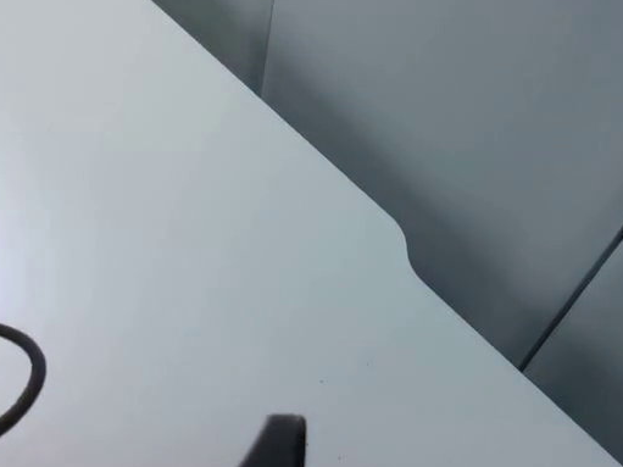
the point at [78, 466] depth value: 17.6 inches
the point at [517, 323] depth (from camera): 25.1 inches
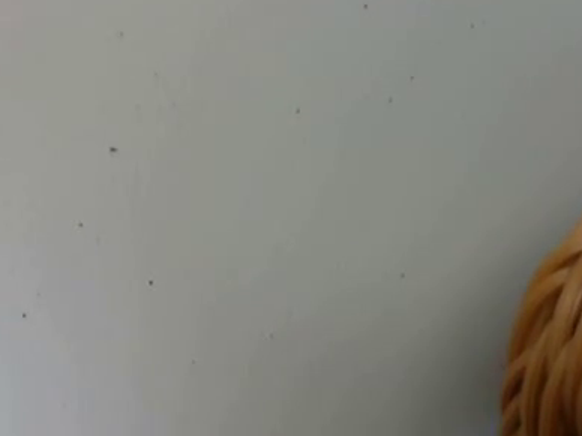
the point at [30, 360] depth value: 6.5 inches
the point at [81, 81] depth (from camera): 6.5 inches
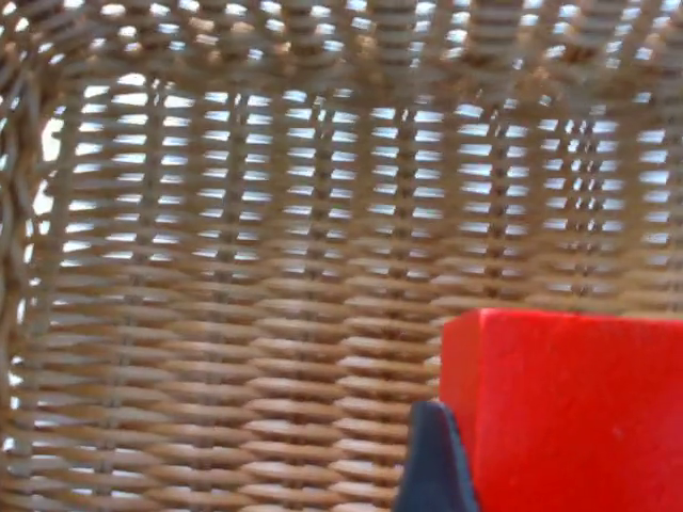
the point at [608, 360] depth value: 4.1 inches
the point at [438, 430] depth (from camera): 4.1 inches
